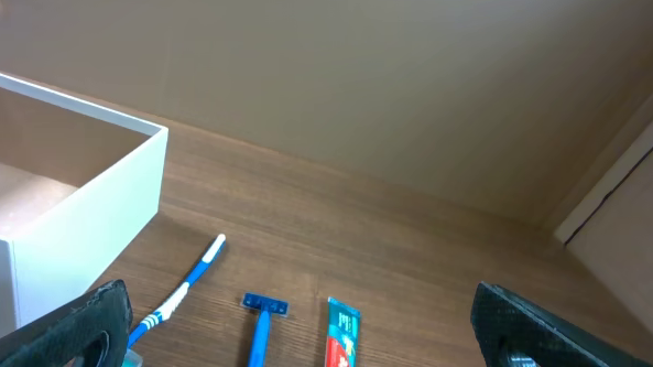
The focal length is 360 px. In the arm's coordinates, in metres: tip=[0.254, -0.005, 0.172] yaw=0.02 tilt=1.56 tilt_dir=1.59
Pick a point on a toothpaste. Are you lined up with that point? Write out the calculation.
Toothpaste: pixel (344, 316)
Spot straight below the gripper: below the picture
Error right in the picture ≈ 0.086 m
Error up in the picture ≈ 0.165 m
Picture right, in the arm's axes = (cos(yaw), sin(yaw)) = (cos(0.02), sin(0.02)) = (1.000, 0.020)
Picture up, in the arm's axes = (-sin(yaw), cos(yaw)) = (-0.020, 1.000)
Move = error right · picture right + error up · picture up = 0.086 · (1.000, 0.020) + 0.165 · (-0.020, 1.000) = (0.083, 0.167) m
Target = tip + move = (0.254, -0.005) + (0.083, 0.167) = (0.337, 0.162) m
Distance to move = √(0.083² + 0.167²) = 0.186 m
Lined up (within 0.02 m)? 0.186 ≥ 0.02, so no
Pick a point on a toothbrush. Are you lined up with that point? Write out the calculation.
Toothbrush: pixel (163, 312)
Spot straight below the gripper: below the picture
Error right in the picture ≈ -0.064 m
Error up in the picture ≈ 0.128 m
Picture right, in the arm's axes = (cos(yaw), sin(yaw)) = (cos(0.02), sin(0.02)) = (1.000, 0.020)
Picture up, in the arm's axes = (-sin(yaw), cos(yaw)) = (-0.020, 1.000)
Move = error right · picture right + error up · picture up = -0.064 · (1.000, 0.020) + 0.128 · (-0.020, 1.000) = (-0.067, 0.127) m
Target = tip + move = (0.254, -0.005) + (-0.067, 0.127) = (0.187, 0.122) m
Distance to move = √((-0.067)² + 0.127²) = 0.144 m
Lined up (within 0.02 m)? 0.144 ≥ 0.02, so no
